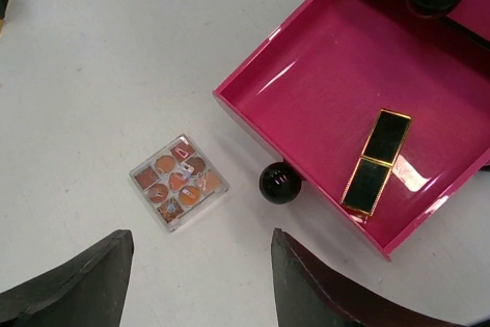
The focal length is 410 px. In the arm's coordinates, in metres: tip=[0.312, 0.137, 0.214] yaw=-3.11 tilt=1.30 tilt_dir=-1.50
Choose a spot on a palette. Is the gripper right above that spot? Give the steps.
Palette: pixel (178, 180)
Where the gripper would land: (244, 312)
Offset right in the picture: about -0.058 m
Offset up in the picture: about 0.119 m
Picture right, in the arm's axes = (cos(yaw), sin(yaw)) = (cos(-3.11), sin(-3.11)) = (-1.000, -0.032)
Picture up, in the arm's axes = (-sin(yaw), cos(yaw)) = (0.032, -1.000)
Move = offset right * picture right + offset up * picture up = -0.058 * (-1.000, -0.032) + 0.119 * (0.032, -1.000) = (0.062, -0.117) m
New position = tip + move = (0.312, 0.137) + (0.062, -0.117) = (0.374, 0.020) m
Distance to move = sqrt(0.062^2 + (-0.117)^2) = 0.132 m
Lined up (within 0.02 m)? 0.132 >= 0.02, so no
